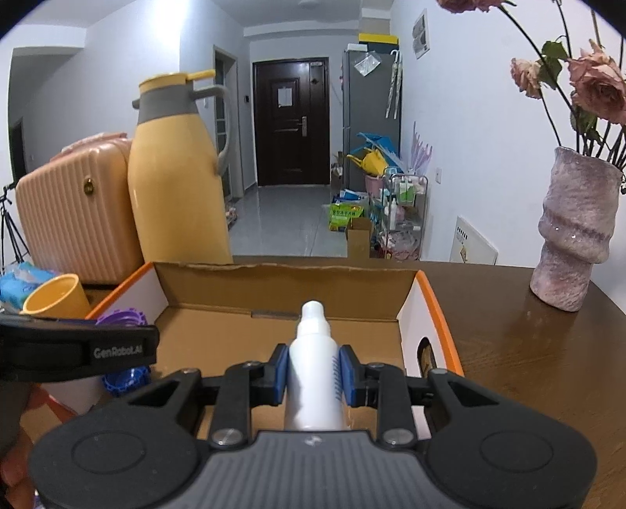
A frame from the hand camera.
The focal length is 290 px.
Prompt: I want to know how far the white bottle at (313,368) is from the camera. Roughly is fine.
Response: 12 cm

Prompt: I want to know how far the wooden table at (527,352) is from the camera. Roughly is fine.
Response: 28 cm

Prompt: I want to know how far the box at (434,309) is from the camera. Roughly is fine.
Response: 24 cm

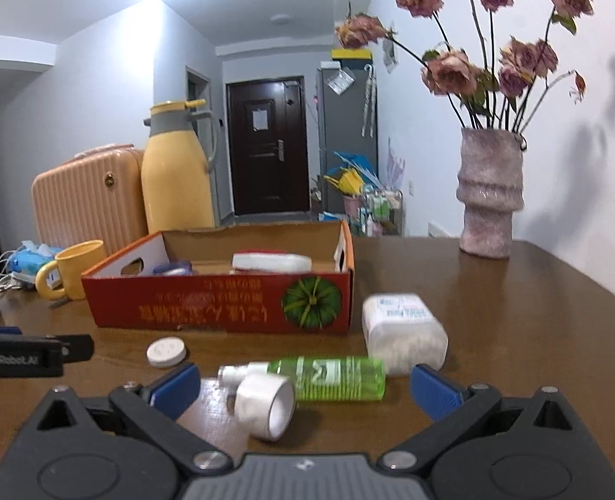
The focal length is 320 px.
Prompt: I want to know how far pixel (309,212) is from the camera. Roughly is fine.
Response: 485 cm

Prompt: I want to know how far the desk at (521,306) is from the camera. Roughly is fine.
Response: 36 cm

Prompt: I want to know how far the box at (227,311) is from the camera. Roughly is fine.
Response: 33 cm

